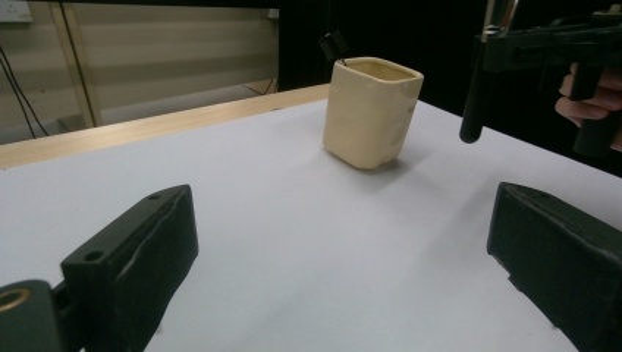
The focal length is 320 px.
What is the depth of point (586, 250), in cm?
6.3
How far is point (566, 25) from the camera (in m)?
0.248
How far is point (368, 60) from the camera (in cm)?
38.7
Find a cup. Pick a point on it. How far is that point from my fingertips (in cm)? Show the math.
Where the fingertips would meet: pixel (338, 197), depth ≈ 11.4 cm
Cup: pixel (374, 91), depth ≈ 31.7 cm
Ahead = object depth - fingertip depth = 31.7 - 11.4 = 20.3 cm
Right of the fingertips ≈ 5.3 cm
Down from the fingertips ≈ -9.2 cm
Distance = sqrt(ahead^2 + right^2 + down^2) = sqrt(20.3^2 + 5.3^2 + (-9.2)^2) = 22.9 cm
